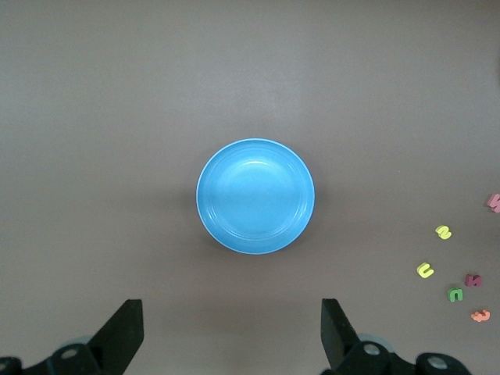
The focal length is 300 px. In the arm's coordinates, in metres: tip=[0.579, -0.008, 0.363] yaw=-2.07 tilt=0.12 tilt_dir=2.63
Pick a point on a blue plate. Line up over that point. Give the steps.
Blue plate: pixel (255, 187)
Spot straight below the gripper: (246, 183)
Error right in the picture ≈ 0.015 m
Error up in the picture ≈ -0.007 m
Picture right, in the arm's axes = (cos(yaw), sin(yaw)) = (cos(-2.07), sin(-2.07)) = (-0.479, -0.878)
Picture up, in the arm's axes = (-sin(yaw), cos(yaw)) = (0.878, -0.479)
Move = error right × picture right + error up × picture up = 0.015 × (-0.479, -0.878) + (-0.007) × (0.878, -0.479) = (-0.013, -0.010) m
Goal = tip + move = (0.579, -0.008) + (-0.013, -0.010) = (0.566, -0.018) m
Distance to move = √((-0.013)² + (-0.010)²) = 0.016 m
Lined up already (within 0.02 m)? 0.016 < 0.02, so yes
